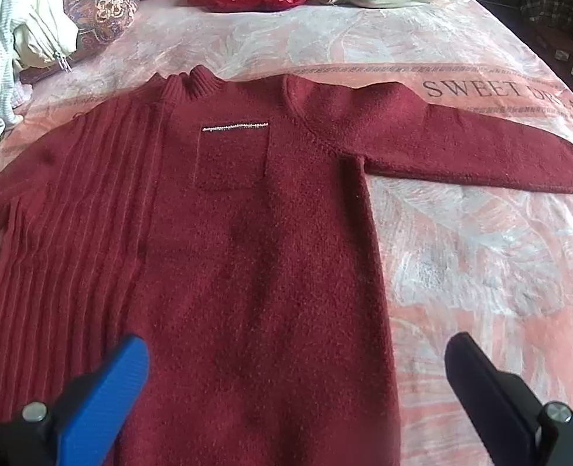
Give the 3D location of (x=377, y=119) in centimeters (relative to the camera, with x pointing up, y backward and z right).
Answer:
(14.4, -42.8, 11.4)

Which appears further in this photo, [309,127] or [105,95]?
[105,95]

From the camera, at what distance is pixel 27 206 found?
0.390 meters

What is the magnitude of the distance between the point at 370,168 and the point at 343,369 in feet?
0.731

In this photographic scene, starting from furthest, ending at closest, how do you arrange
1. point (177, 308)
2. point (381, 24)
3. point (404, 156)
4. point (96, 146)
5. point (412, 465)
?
1. point (381, 24)
2. point (96, 146)
3. point (404, 156)
4. point (177, 308)
5. point (412, 465)

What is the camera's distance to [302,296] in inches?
12.40

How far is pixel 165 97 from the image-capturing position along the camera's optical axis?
0.477 metres

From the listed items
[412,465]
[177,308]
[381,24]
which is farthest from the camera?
[381,24]

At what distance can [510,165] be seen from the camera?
0.394m

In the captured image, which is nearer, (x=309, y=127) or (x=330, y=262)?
(x=330, y=262)

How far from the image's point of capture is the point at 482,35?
61.8 centimetres

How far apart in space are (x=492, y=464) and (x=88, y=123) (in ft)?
2.172

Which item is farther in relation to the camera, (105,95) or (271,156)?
(105,95)

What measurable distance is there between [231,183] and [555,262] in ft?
1.260

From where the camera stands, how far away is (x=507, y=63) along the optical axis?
54.9 cm

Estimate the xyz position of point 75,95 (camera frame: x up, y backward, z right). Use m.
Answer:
(0.261, -0.562, -0.402)

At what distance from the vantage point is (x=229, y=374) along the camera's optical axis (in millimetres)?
291

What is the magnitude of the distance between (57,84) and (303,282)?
2.238 feet

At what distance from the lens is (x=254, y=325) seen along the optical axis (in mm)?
306

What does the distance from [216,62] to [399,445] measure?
0.614 metres

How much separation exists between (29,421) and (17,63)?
2.379ft

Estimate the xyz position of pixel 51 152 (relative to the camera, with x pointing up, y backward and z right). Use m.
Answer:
(0.124, -0.455, -0.360)

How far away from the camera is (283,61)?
550 millimetres
